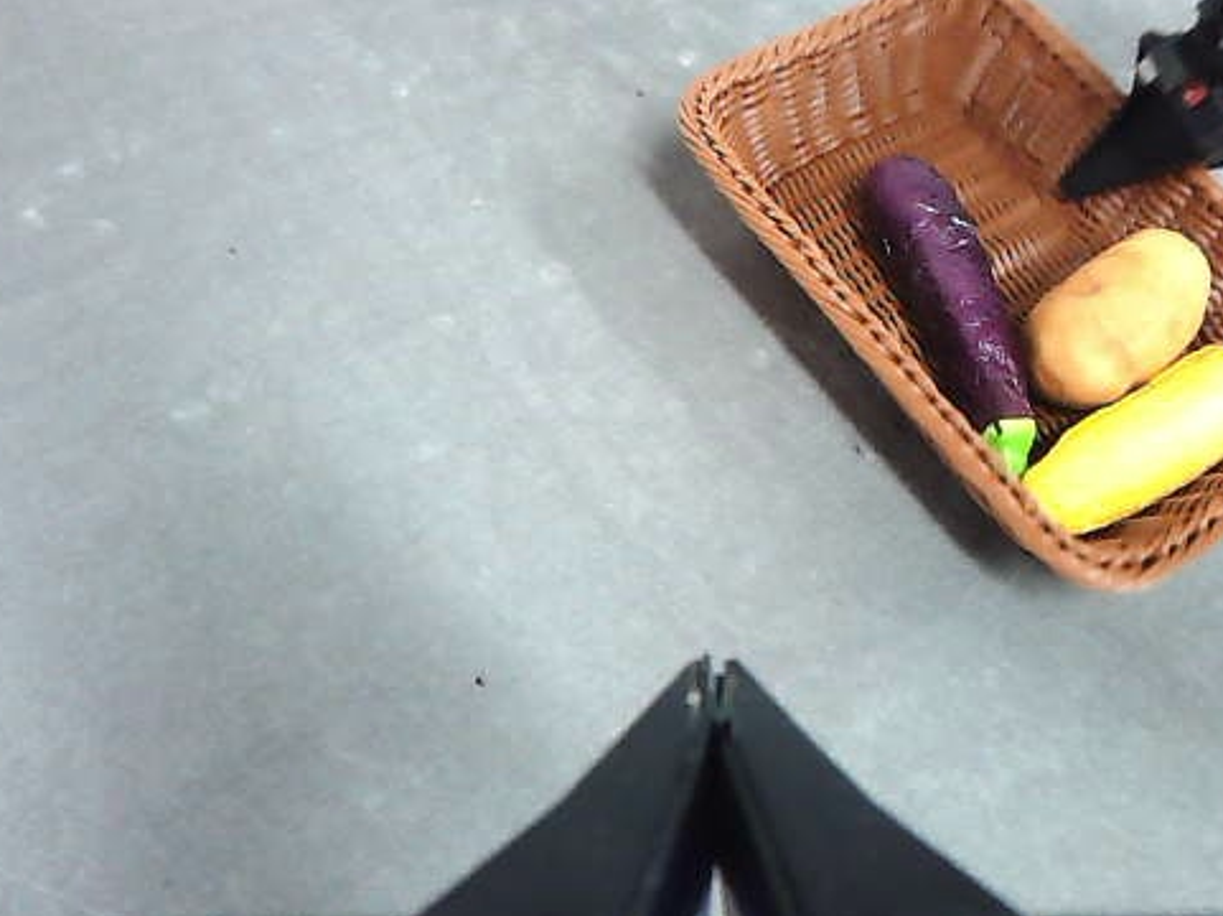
At its longest, the potato at (1127, 311) measures roughly 9.0 centimeters.
In reality, the potato at (1127, 311) is 5.4 centimeters wide.
The camera sees the wicker basket at (944, 69) at a depth of 59.8 centimeters.
